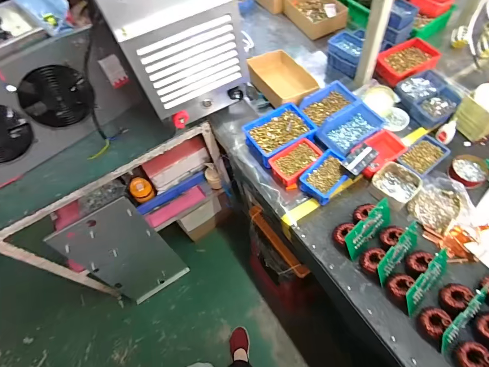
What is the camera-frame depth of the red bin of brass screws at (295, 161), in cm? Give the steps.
Edge pixels: (277, 178), (315, 144)
Physical size across the line of sight ≈ 15.9 cm
Apparent size = √((315 - 277)² + (178 - 144)²) = 51 px
Focal length ≈ 290 px
Distance from the camera = focal length × physical size / apparent size = 290 × 15.9 / 51 = 90.4 cm
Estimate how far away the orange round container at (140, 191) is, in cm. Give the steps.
Edge pixels: (133, 178), (148, 201)
Physical size across the line of sight ≈ 12.1 cm
Apparent size = √((148 - 133)² + (201 - 178)²) = 27 px
Distance from the camera = focal length × physical size / apparent size = 290 × 12.1 / 27 = 130.0 cm
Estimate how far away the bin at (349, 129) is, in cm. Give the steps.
Edge pixels: (324, 146), (372, 110)
Physical size across the line of sight ≈ 19.3 cm
Apparent size = √((372 - 324)² + (146 - 110)²) = 60 px
Distance from the camera = focal length × physical size / apparent size = 290 × 19.3 / 60 = 93.3 cm
